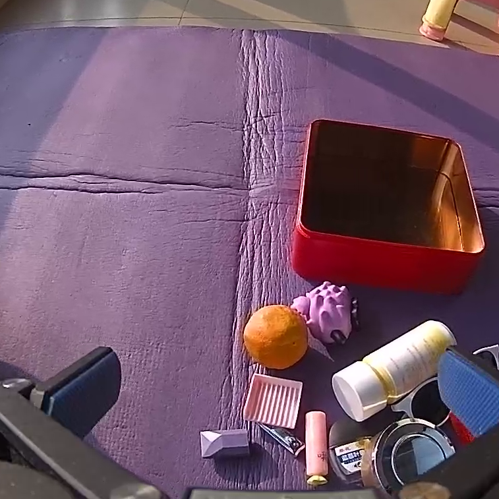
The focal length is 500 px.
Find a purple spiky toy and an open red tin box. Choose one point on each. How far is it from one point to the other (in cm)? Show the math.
Purple spiky toy: pixel (327, 315), depth ≈ 42.2 cm
Open red tin box: pixel (385, 256), depth ≈ 45.2 cm
Gap in the image plane ≈ 7.5 cm
Depth gap = 45.2 - 42.2 = 3.0 cm
Distance = sqrt(gap in the image plane^2 + depth gap^2) = sqrt(7.5^2 + 3.0^2) = 8.1 cm
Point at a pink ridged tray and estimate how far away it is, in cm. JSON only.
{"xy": [273, 397], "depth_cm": 40.7}
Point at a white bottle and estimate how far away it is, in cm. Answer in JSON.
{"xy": [392, 368], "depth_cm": 38.5}
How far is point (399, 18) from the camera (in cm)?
103.8
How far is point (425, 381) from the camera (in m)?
0.39
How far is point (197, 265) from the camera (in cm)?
49.9
